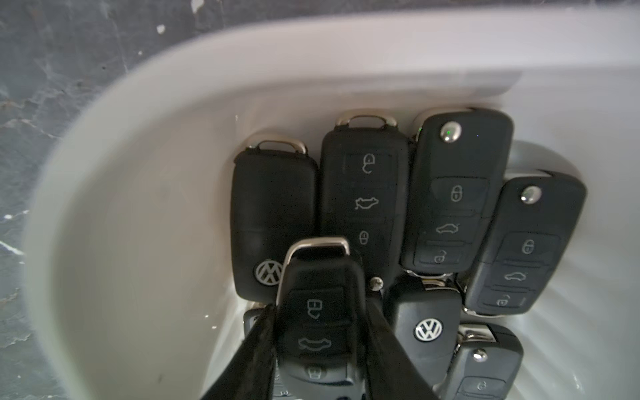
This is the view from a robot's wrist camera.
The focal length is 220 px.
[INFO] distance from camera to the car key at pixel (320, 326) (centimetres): 7
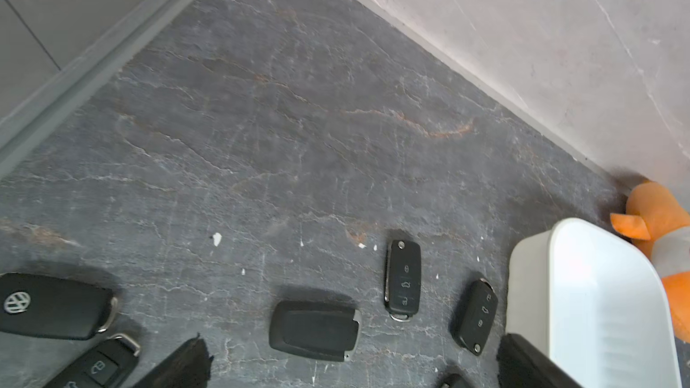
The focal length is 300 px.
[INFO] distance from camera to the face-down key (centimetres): 24
